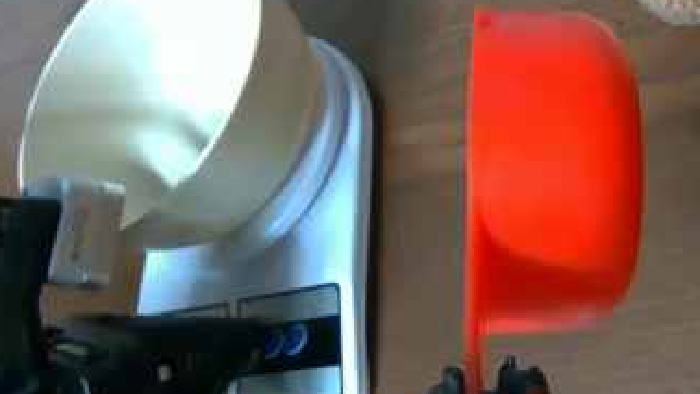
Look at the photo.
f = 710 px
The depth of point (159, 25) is 415 mm.
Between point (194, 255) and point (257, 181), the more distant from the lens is point (194, 255).
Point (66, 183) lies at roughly 286 mm from the camera.
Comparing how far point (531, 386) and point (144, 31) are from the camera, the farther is point (144, 31).
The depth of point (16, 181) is 611 mm.
